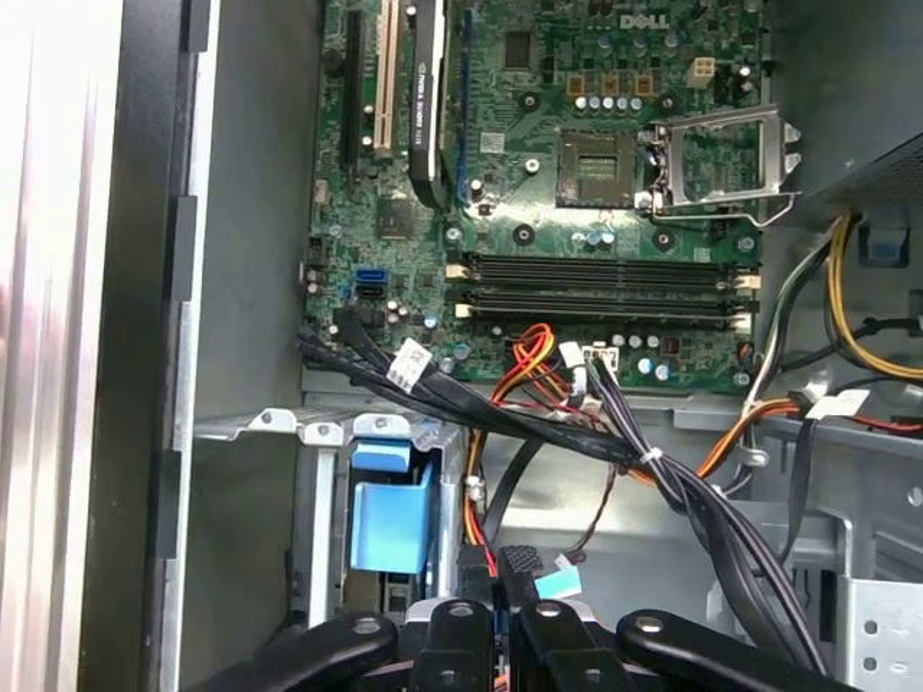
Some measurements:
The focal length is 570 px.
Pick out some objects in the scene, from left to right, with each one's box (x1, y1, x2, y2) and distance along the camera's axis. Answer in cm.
- black cable bundle: [299, 310, 633, 464], 24.4 cm
- green motherboard: [306, 0, 763, 394], 31.7 cm
- blue plastic drive bracket: [350, 463, 434, 574], 17.3 cm
- blue plastic drive bracket: [352, 440, 411, 473], 17.1 cm
- orange wire: [464, 323, 554, 577], 27.3 cm
- black cable bundle: [483, 440, 542, 544], 27.8 cm
- black cable bundle: [590, 362, 826, 675], 21.1 cm
- orange wire: [630, 399, 799, 486], 27.5 cm
- metal CPU socket bracket: [636, 104, 802, 226], 30.3 cm
- black cable bundle: [780, 317, 919, 372], 30.5 cm
- yellow cable: [828, 216, 923, 379], 28.4 cm

